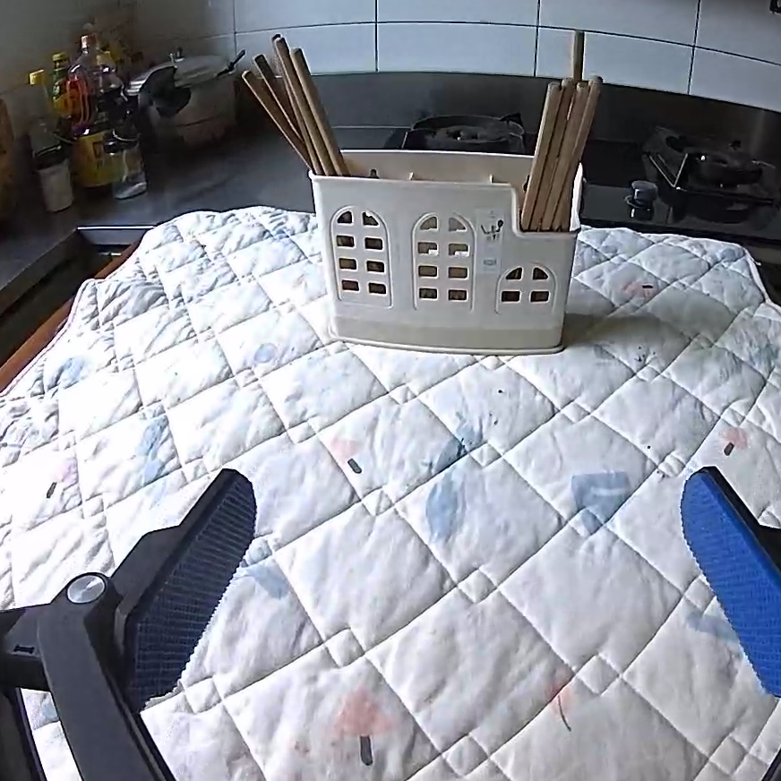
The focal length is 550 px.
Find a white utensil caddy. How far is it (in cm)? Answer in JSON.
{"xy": [428, 257], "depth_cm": 39.9}
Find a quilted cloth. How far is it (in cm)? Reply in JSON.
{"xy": [467, 653], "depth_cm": 23.9}
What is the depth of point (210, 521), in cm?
8.8
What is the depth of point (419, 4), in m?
0.991
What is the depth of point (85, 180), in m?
0.811
